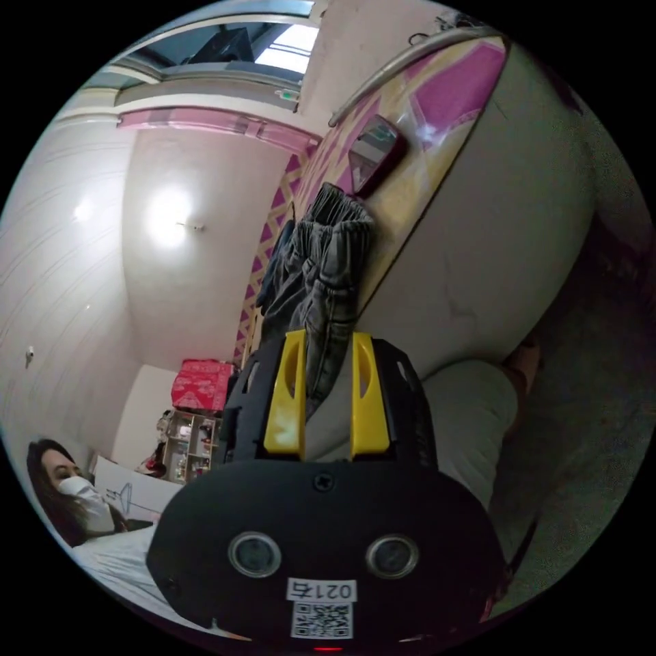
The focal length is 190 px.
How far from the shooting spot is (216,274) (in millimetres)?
1909

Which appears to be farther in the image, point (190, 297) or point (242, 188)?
point (190, 297)

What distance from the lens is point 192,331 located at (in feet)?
7.72

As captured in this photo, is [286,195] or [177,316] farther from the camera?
[177,316]

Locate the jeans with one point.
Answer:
(328,273)

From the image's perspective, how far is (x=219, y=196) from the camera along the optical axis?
1376 mm

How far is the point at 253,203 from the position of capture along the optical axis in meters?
1.51

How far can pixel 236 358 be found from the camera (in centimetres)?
286.6

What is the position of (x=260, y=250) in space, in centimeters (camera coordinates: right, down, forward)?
(-70.8, -86.5, 183.0)

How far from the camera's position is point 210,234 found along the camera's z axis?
5.238 ft

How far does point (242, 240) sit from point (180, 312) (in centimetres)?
134.0

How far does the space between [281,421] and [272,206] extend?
6.547ft

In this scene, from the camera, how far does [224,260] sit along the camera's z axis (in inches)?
71.73

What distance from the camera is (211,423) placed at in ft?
8.05

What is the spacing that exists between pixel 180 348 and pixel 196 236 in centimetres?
183.1

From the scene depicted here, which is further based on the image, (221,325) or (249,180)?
(221,325)

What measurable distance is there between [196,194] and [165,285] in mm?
1165

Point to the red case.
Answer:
[374,154]

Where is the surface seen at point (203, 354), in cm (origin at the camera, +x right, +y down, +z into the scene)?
(-200.7, 34.5, 269.4)

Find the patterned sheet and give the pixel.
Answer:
(444, 89)
